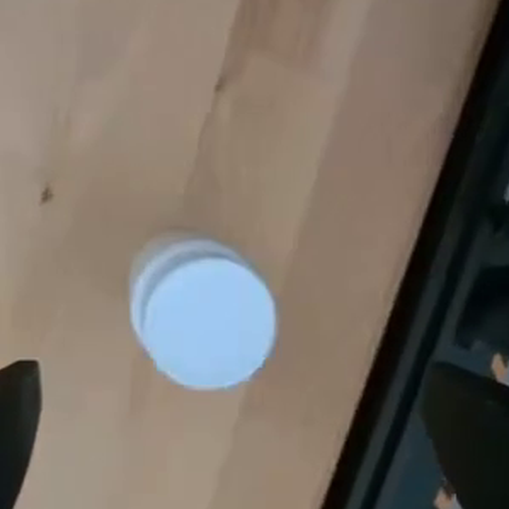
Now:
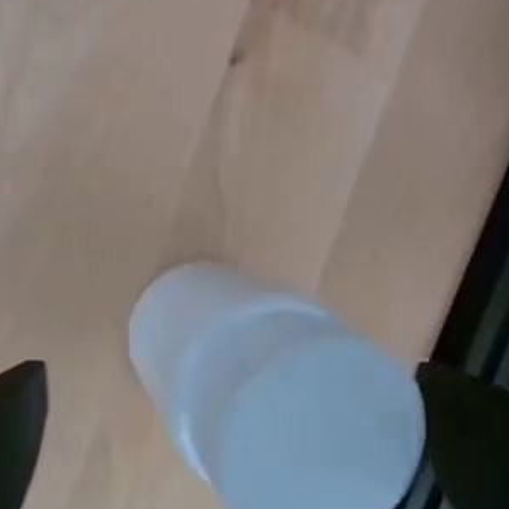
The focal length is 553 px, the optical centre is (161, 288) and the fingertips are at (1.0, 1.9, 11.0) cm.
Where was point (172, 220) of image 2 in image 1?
[182, 207]
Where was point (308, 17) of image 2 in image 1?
[274, 52]
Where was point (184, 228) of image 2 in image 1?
[191, 212]
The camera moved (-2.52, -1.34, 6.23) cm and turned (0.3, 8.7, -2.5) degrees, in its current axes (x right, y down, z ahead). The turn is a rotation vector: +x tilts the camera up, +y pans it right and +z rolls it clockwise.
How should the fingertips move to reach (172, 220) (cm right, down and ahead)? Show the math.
Match in image 1: (182, 207)
Lens distortion: small
Corrected for the turn = (182, 207) rotated by (-0.3, -8.7, 2.5) degrees = (101, 209)
Parallax in x = 101 - 172 = -71 px
Pixels from centre = 101 - 161 = -60 px
Depth = (focal length · move right - pixels from centre · move ahead) / parallax = (553 · (-2.52) - (-60) · 6.23) / (-71) = (-1393.56 - (-373.8)) / (-71) = -1019.76 / (-71) = 14.4 cm
Right of the camera = (x - centre x) · depth / focal length = (172 - 161) · 14.4 / 553 = 0.3 cm
Down from the camera = (y - centre y) · depth / focal length = (220 - 288) · 14.4 / 553 = -1.8 cm
Offset = (right, down, depth) - fingertips = (0.3, -1.8, 14.4) - (1.0, 1.9, 11.0) = (-0.7, -3.7, 3.4) cm
If I closed now, would that point be between the fingertips? no
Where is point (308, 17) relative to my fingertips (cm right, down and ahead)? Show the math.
Match in image 1: (274, 52)
Lens distortion: small
Corrected for the turn = (274, 52) rotated by (-0.3, -8.7, 2.5) degrees = (198, 63)
Parallax in x = 198 - 308 = -110 px
Pixels from centre = 198 - 161 = 37 px
Depth = (focal length · move right - pixels from centre · move ahead) / parallax = (553 · (-2.52) - 37 · 6.23) / (-110) = (-1393.56 - 230.51) / (-110) = -1624.07 / (-110) = 14.8 cm
Right of the camera = (x - centre x) · depth / focal length = (308 - 161) · 14.8 / 553 = 3.9 cm
Down from the camera = (y - centre y) · depth / focal length = (17 - 288) · 14.8 / 553 = -7.3 cm
Offset = (right, down, depth) - fingertips = (3.9, -7.3, 14.8) - (1.0, 1.9, 11.0) = (2.9, -9.2, 3.8) cm
If I closed now, would that point be between the fingertips? no
